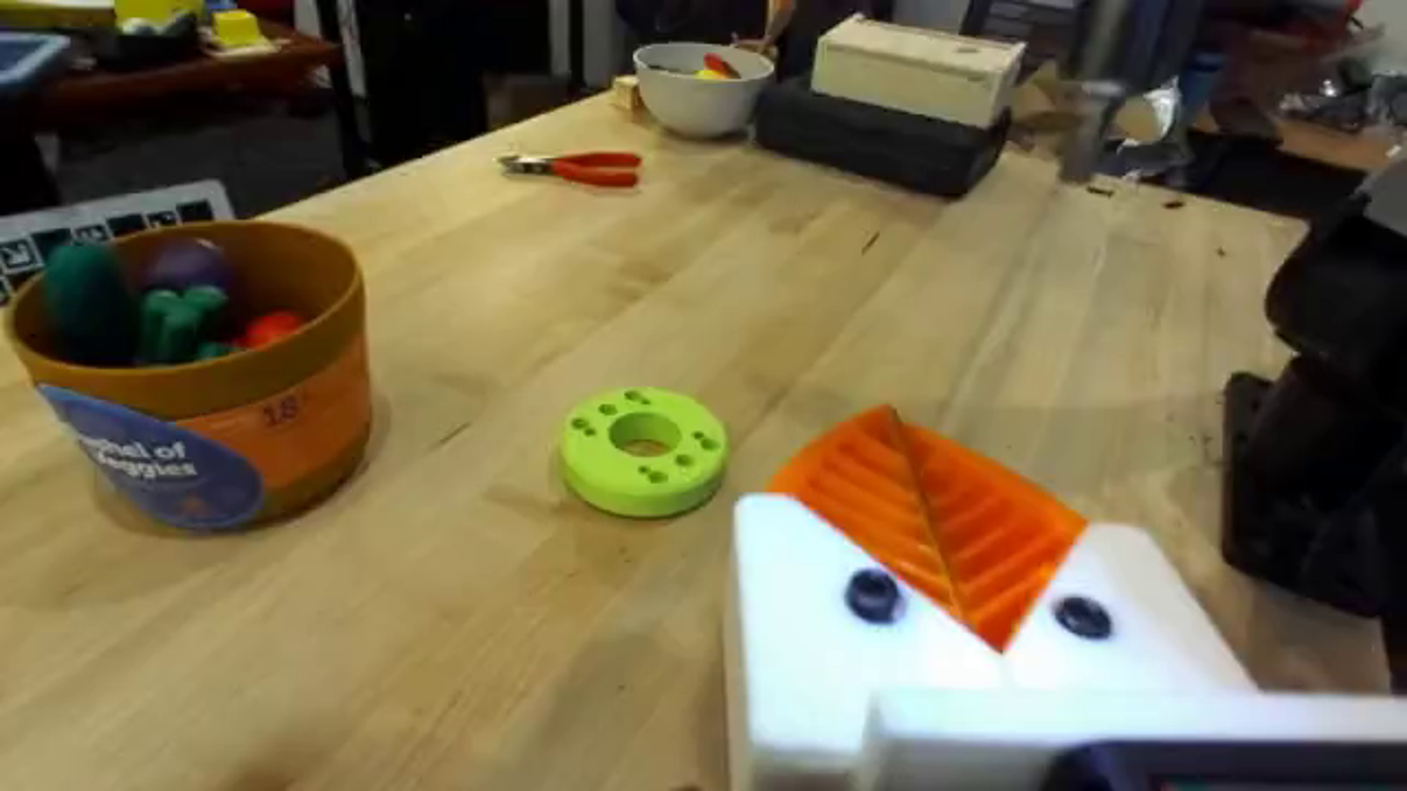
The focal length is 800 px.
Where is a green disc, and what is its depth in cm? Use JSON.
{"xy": [643, 436], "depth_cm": 44.0}
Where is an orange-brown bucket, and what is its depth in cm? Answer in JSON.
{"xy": [223, 438], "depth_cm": 33.5}
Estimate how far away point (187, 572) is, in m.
0.354
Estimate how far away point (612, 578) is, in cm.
36.7
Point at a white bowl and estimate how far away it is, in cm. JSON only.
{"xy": [700, 108], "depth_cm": 82.8}
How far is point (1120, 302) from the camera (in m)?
0.633
